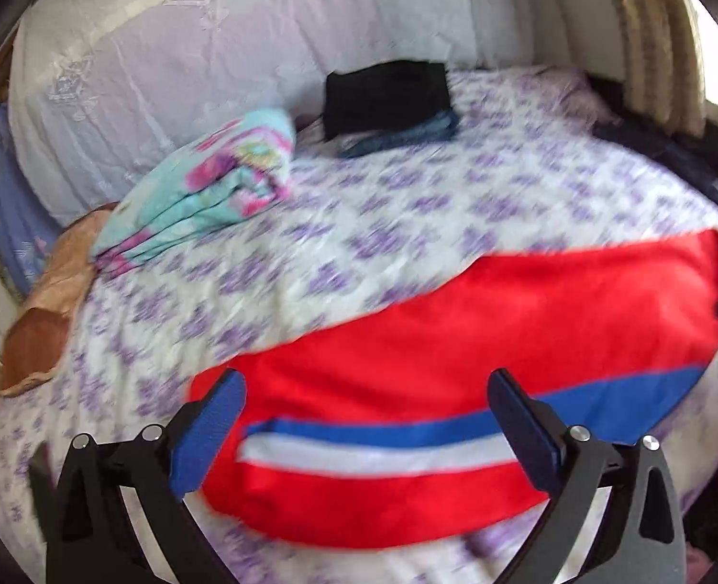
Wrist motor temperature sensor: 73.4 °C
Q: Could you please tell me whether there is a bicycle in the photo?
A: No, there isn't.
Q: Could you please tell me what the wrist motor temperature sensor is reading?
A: The wrist motor temperature sensor reads 73.4 °C.
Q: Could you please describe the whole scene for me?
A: The view shows a bed covered with a white sheet that has a purple floral pattern, with a red garment or cloth with blue and white stripes spread out in front. Further back are a folded turquoise and pink blanket and a small stack of dark folded fabric, near a pale draped surface. Two dark gripper fingers with blue pads reach in from the bottom of the view.
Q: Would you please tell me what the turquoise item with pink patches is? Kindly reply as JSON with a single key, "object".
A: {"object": "folded blanket"}
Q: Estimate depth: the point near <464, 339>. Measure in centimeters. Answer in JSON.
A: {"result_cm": 19.1}
